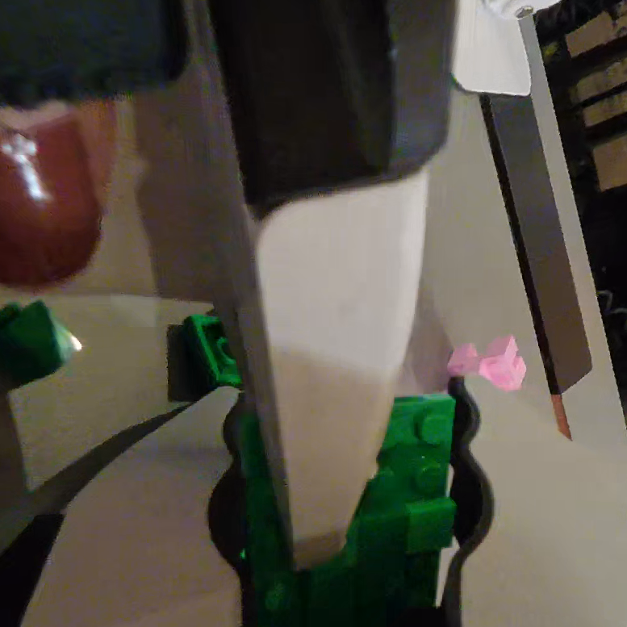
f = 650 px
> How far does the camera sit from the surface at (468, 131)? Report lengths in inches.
Depth: 13.2 inches.
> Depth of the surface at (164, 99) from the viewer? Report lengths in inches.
2.2 inches.
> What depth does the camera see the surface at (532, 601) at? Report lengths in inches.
Roughly 2.8 inches.
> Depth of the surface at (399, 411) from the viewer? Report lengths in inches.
The camera is 3.6 inches from the surface at (399, 411).
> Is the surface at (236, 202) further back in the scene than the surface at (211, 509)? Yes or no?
no
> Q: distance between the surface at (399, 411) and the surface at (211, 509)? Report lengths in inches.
Roughly 1.2 inches.
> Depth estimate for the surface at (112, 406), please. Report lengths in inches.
I'd estimate 4.9 inches.
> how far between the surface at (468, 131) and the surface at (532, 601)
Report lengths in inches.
Straight line: 11.5 inches.
